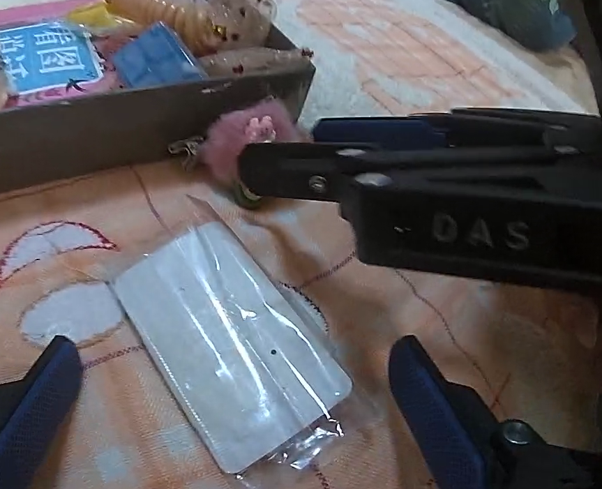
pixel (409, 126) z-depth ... 16.3 cm
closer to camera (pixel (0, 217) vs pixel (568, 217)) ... Pixel (568, 217)
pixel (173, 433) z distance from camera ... 10.1 cm
